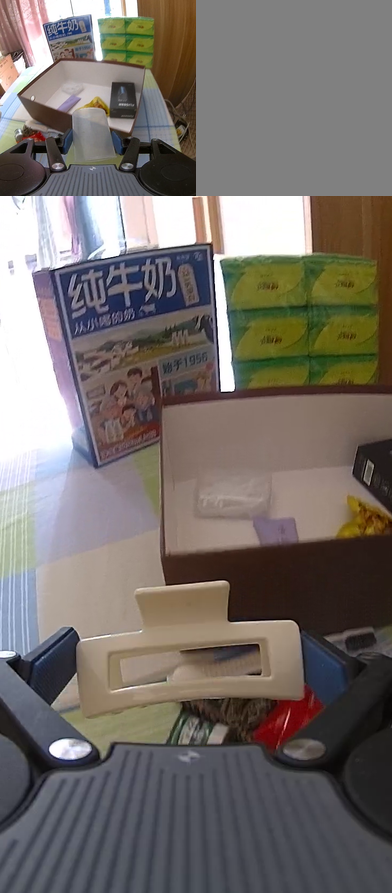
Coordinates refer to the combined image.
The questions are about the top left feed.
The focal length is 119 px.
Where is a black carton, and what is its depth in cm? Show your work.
Location: (123, 100)
Edges: (110, 100), (136, 100)
Apparent span = 136 − 110 = 26 px
Physical span ≈ 7.9 cm
Depth = focal length × physical span / apparent span = 119 × 7.9 / 26 = 36.2 cm
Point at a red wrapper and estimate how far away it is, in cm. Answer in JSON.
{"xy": [38, 135], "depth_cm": 33.0}
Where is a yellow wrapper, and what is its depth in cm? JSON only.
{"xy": [98, 104], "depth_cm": 38.2}
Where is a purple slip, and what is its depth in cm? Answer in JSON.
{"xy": [70, 103], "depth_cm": 40.8}
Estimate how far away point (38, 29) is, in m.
1.24
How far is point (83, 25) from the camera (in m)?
0.46
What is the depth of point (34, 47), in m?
1.42
